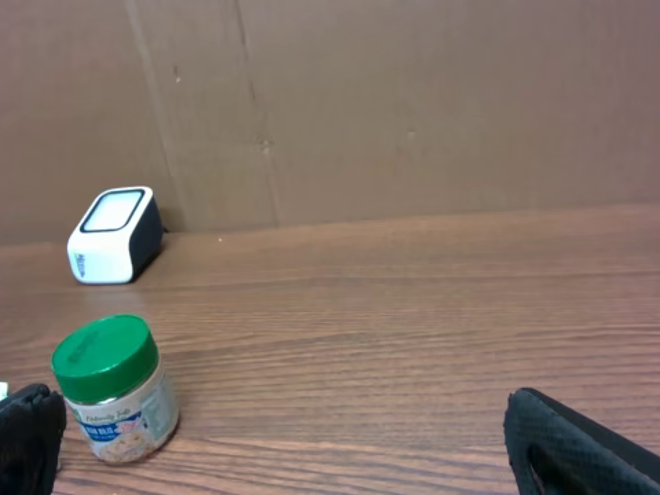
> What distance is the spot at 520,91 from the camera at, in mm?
544 millimetres
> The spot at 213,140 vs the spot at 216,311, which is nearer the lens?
the spot at 216,311
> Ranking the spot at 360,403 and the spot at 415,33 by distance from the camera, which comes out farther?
the spot at 415,33
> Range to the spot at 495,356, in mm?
364 millimetres
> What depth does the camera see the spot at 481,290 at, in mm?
448 millimetres
